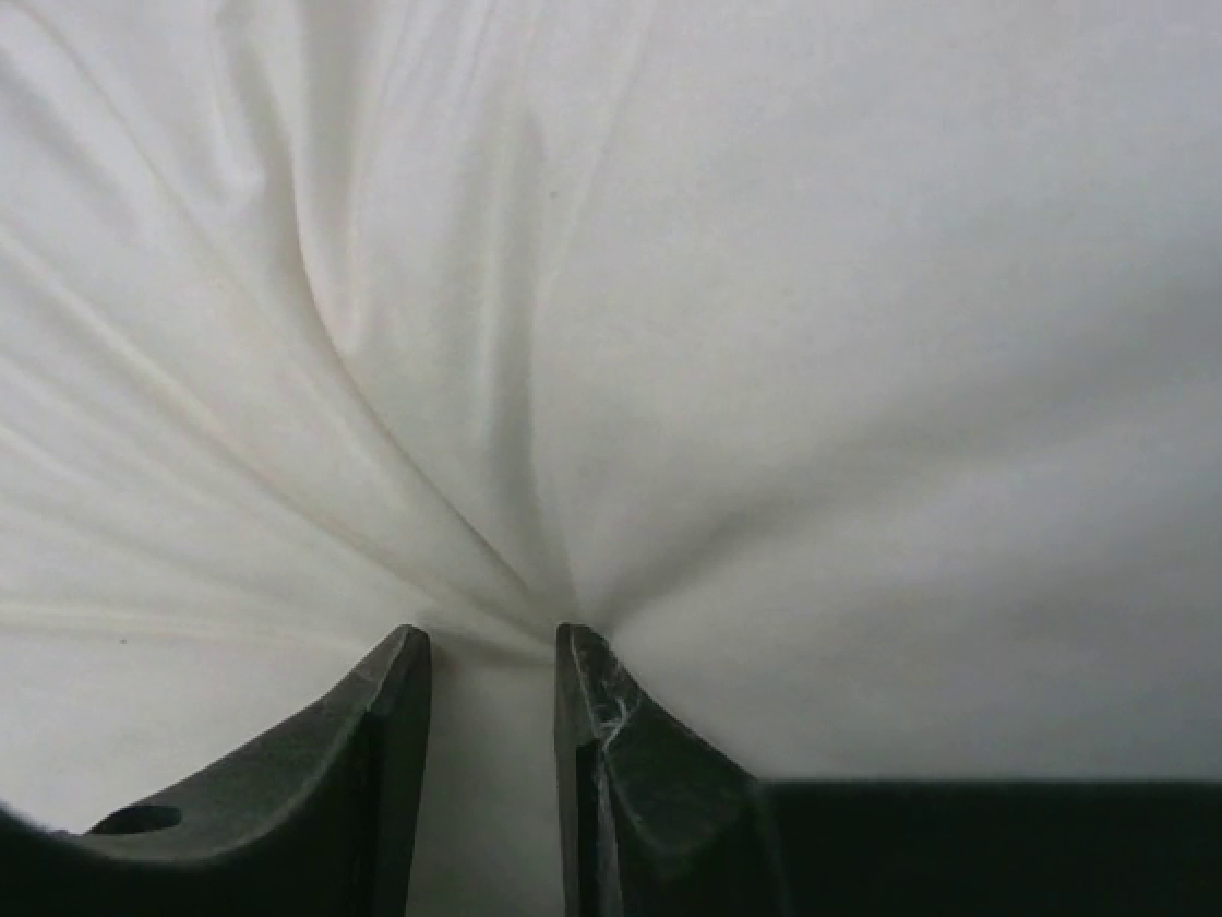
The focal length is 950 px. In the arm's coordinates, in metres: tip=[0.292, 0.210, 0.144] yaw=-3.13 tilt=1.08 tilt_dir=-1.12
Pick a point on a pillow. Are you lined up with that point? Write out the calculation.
Pillow: pixel (841, 343)
Where the gripper would land if lowered vertically: (488, 645)
Offset right in the image ≈ 0.053 m
Offset up in the image ≈ 0.041 m
Image right, in the arm's axes = (cos(yaw), sin(yaw)) = (cos(-3.13), sin(-3.13)) = (-1.000, -0.012)
Image up, in the arm's axes = (-sin(yaw), cos(yaw)) = (0.012, -1.000)
Move = offset right · image right + offset up · image up = 0.053 · (-1.000, -0.012) + 0.041 · (0.012, -1.000) = (-0.053, -0.042) m
Target = tip + move = (0.292, 0.210) + (-0.053, -0.042) = (0.239, 0.168) m
Length of the move = √((-0.053)² + (-0.042)²) = 0.068 m
Lined up (within 0.02 m)? 0.068 ≥ 0.02, so no
